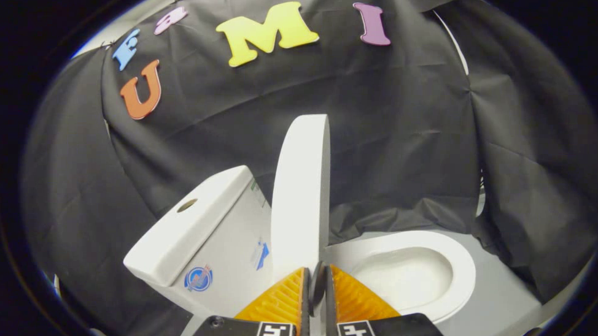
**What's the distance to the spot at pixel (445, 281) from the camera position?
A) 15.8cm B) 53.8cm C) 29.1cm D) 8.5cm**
C

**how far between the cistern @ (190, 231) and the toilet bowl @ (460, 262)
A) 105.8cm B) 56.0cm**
B

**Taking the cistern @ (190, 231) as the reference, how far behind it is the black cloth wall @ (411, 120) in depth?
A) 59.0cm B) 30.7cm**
A

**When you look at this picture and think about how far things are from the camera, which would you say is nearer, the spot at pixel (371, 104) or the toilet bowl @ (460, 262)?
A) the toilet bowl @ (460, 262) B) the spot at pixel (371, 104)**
A

